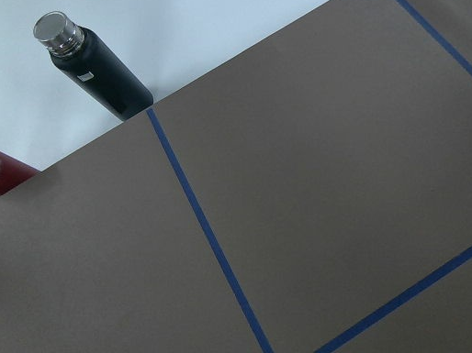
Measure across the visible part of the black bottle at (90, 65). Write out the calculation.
Actual size: about 6.7 cm
Opposite edges: (75, 81), (108, 48)
Size in the image = sqrt((108 - 75)^2 + (81 - 48)^2) = 47 px
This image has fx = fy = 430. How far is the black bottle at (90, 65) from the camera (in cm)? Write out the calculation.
Distance from the camera = focal length * actual size / size in the image = 430 * 6.7 / 47 = 61.3 cm
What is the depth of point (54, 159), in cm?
74.5
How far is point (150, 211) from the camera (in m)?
0.565
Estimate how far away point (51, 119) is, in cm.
78.3
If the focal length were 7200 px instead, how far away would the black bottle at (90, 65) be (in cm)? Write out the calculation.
Distance from the camera = focal length * actual size / size in the image = 7200 * 6.7 / 47 = 1026.4 cm
